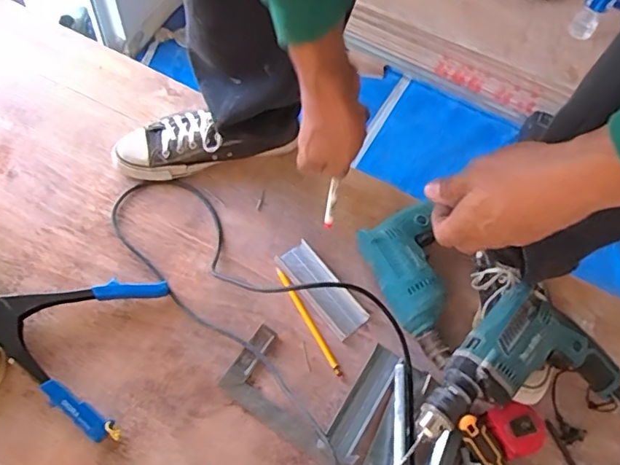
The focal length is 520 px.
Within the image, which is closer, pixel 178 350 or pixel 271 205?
pixel 178 350

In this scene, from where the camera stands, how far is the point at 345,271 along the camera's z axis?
0.747 meters

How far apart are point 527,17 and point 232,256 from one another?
149.6 cm

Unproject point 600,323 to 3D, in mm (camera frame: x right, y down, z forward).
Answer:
(413, 129, 757)

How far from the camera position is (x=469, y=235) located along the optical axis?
0.441m

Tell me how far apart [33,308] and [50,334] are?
0.139 feet

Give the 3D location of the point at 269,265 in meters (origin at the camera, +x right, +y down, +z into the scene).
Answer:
(-0.058, 0.048, 0.748)

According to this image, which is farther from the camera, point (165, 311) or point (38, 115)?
point (38, 115)

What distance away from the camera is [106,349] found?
0.650 m

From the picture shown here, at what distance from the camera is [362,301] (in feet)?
2.385

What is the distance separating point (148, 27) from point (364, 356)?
4.991 feet

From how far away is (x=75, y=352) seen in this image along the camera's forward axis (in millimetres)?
649

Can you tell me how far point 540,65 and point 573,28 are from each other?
0.629 feet

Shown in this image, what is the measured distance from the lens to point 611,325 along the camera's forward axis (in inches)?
29.82

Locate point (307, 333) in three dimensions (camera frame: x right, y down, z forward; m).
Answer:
(-0.004, 0.136, 0.702)

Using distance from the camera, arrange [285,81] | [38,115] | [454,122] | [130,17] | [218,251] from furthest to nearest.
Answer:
1. [454,122]
2. [130,17]
3. [38,115]
4. [218,251]
5. [285,81]

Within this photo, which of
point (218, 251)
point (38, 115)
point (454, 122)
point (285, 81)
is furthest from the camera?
point (454, 122)

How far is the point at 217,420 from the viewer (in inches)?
24.90

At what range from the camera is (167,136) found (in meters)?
0.763

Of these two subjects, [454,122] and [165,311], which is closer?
[165,311]

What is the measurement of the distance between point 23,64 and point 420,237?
72.8 centimetres

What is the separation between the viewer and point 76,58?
91.1 centimetres

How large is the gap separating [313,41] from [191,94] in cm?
47.7
